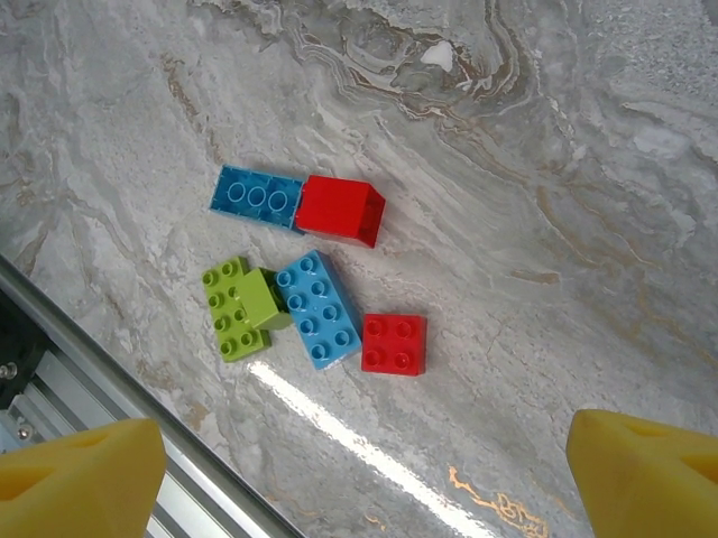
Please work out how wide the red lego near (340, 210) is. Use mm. About 34 mm.
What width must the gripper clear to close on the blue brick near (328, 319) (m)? Around 0.035 m, I'd say.
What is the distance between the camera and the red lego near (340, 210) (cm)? The depth is 24.5 cm.
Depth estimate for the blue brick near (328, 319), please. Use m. Estimated at 0.246 m.
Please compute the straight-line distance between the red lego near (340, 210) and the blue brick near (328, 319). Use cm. I get 6.2 cm.
